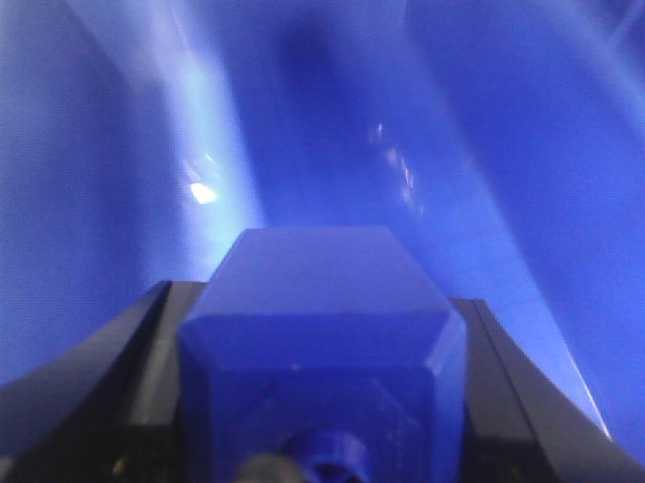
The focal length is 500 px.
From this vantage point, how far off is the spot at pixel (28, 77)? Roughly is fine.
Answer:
13 inches
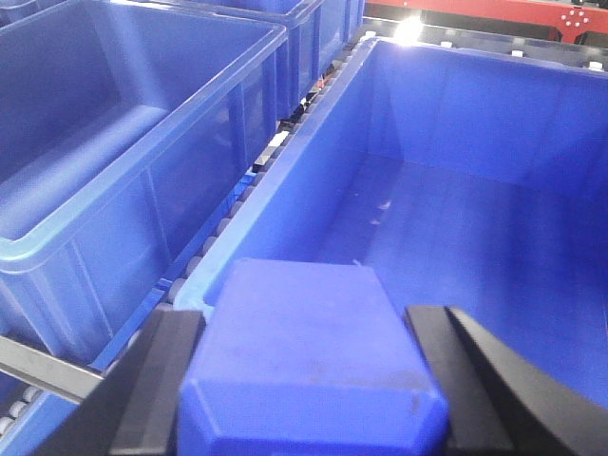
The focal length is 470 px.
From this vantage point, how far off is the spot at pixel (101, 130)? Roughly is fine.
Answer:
30 inches
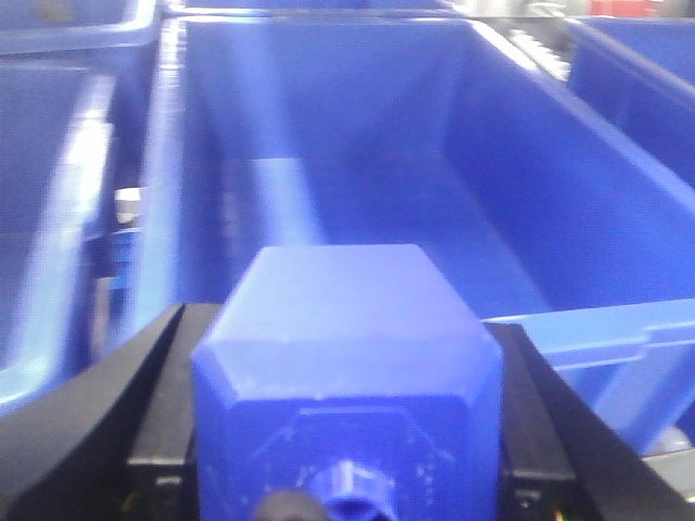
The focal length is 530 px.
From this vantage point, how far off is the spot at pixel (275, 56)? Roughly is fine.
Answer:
24 inches
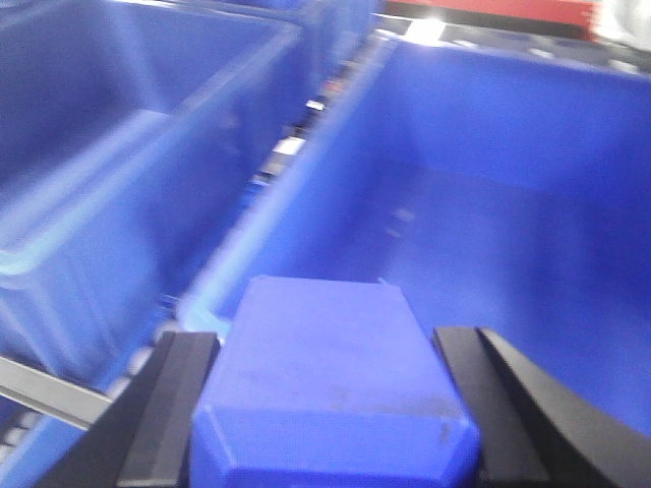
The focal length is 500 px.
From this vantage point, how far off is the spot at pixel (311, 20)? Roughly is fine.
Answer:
29 inches
